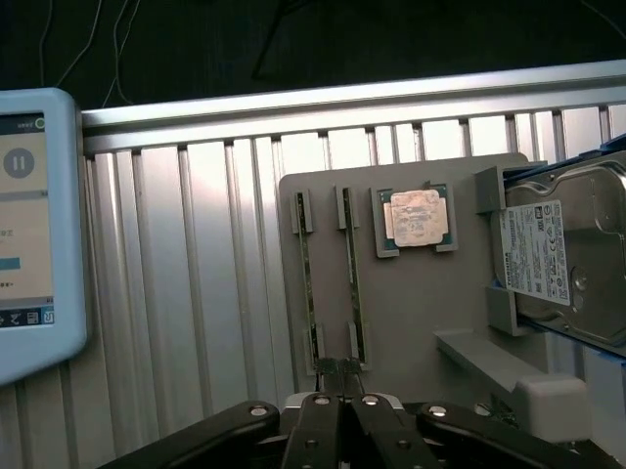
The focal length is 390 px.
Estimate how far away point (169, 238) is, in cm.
32.6
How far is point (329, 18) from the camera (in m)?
1.160
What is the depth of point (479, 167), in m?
0.318
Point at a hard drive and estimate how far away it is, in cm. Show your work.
Pixel: (559, 254)
Opposite edges: (558, 166), (558, 330)
Size in pixels = 330 - 166 = 164 px
Actual size ~ 10.1 cm
Depth = focal length * actual size / size in pixels = 390 * 10.1 / 164 = 24.0 cm
